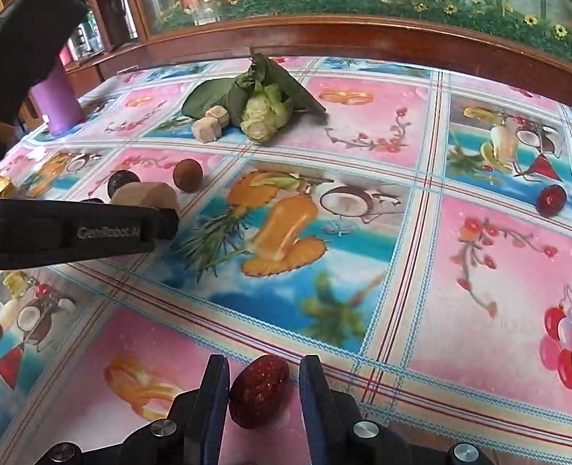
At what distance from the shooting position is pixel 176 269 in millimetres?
179

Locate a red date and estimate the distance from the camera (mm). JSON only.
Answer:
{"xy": [259, 391], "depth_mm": 105}

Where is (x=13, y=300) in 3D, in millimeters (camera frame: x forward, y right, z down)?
(176, -191, 42)

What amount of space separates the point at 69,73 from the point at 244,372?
1720mm

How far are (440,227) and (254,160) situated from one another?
0.473 ft

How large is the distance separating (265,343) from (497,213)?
16.8 cm

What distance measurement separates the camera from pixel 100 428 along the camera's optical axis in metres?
0.115

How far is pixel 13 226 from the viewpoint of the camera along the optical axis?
6.5cm

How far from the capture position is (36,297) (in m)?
0.176

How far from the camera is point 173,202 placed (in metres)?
0.208

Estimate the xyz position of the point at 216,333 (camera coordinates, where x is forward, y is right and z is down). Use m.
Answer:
(0.148, -0.032, 0.046)

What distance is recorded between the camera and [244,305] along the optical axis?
15.8cm

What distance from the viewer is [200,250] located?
189 mm

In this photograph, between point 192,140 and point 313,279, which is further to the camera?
point 192,140

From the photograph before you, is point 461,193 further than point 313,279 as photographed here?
Yes

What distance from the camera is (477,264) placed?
0.530ft

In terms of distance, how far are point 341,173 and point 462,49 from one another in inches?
36.48

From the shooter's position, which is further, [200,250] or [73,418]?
[200,250]
